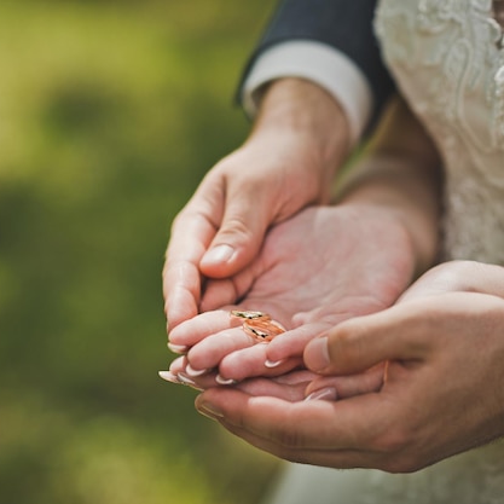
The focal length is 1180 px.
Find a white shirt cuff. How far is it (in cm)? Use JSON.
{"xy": [317, 73], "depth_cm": 79.5}
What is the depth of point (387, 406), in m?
0.587
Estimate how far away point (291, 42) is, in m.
0.804
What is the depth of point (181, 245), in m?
0.697
